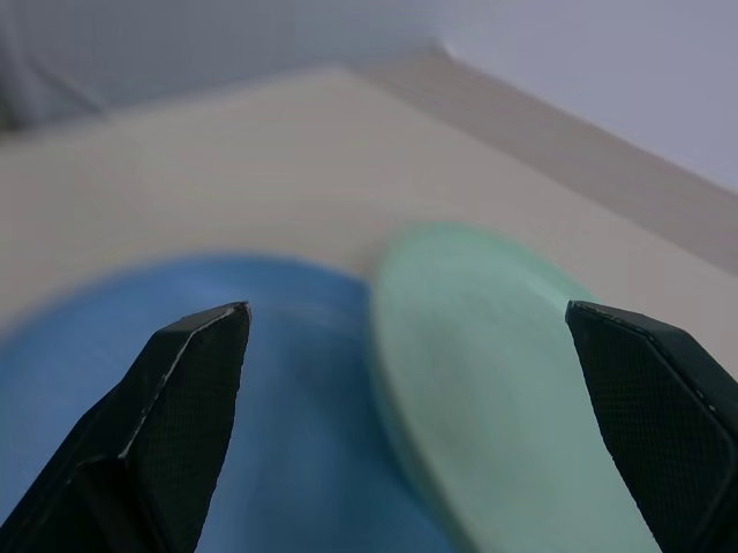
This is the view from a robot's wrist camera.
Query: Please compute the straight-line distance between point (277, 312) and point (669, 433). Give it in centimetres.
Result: about 15.6 centimetres
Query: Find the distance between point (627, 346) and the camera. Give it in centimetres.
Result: about 7.9 centimetres
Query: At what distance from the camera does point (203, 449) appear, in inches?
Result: about 3.0 inches
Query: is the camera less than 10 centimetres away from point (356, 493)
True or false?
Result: false
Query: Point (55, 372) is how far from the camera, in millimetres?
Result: about 153 millimetres
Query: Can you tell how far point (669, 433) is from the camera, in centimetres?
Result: about 6.8 centimetres
